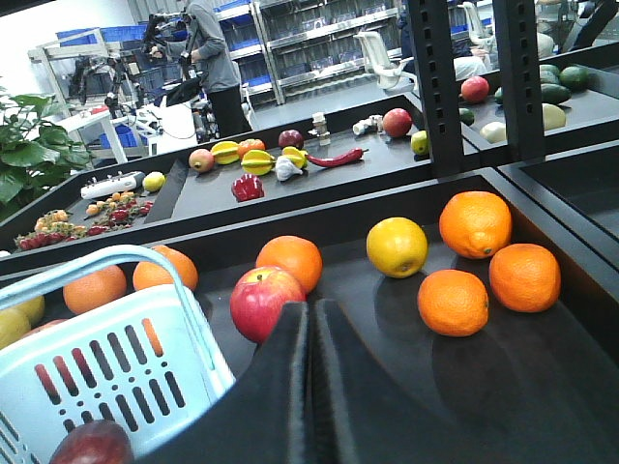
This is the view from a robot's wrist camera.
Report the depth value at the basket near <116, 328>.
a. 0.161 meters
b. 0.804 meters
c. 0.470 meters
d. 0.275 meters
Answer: c
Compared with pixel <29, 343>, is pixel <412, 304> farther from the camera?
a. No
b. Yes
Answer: b
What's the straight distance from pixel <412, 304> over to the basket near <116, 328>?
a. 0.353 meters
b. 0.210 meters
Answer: a
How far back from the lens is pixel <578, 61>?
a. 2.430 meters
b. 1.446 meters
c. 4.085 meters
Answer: b
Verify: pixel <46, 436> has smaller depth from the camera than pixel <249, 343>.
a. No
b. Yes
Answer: b
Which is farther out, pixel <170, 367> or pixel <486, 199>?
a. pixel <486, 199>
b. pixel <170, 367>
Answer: a
